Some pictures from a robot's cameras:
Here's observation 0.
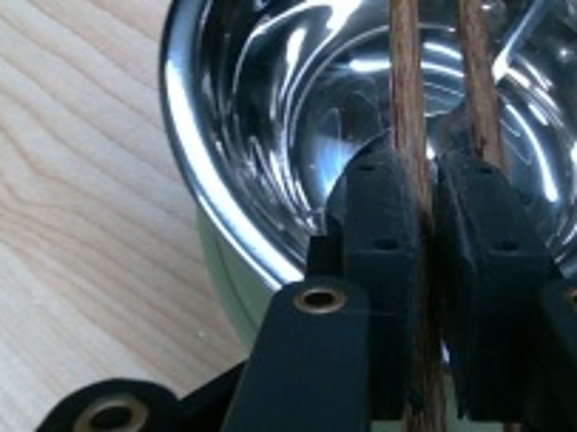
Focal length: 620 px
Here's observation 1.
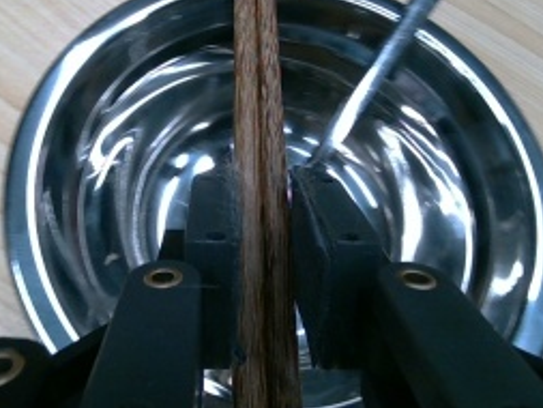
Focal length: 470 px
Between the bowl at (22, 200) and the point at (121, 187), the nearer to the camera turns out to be the bowl at (22, 200).
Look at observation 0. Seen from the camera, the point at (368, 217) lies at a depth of 8.3 cm.
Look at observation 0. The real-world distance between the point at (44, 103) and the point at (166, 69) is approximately 7.0 cm.
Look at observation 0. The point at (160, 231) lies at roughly 17.1 cm from the camera.
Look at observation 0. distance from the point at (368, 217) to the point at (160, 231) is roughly 9.8 cm
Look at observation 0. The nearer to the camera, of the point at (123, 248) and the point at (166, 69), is the point at (166, 69).
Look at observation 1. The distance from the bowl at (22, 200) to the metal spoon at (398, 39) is 11.3 cm.
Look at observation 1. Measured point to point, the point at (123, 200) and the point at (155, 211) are 1.2 cm apart.
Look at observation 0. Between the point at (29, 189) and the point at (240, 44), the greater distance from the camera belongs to the point at (29, 189).
